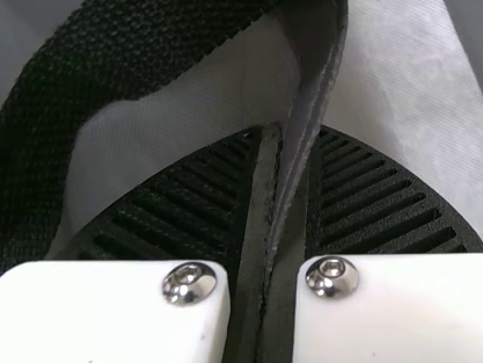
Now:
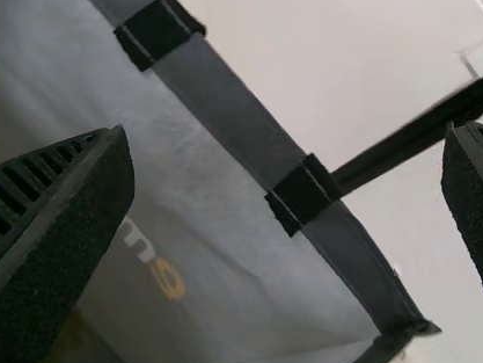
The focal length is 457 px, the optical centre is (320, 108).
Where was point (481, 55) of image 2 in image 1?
out of view
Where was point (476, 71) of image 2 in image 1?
out of view
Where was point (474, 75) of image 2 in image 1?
out of view
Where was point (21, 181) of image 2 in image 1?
on the gripper
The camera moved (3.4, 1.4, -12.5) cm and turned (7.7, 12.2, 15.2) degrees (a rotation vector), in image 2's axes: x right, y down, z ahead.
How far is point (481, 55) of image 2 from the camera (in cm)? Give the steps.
Same point in image 1: out of view, so can't triangulate
Depth: about 50.3 cm
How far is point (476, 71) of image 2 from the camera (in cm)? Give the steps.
Same point in image 1: out of view, so can't triangulate
Depth: about 51.4 cm
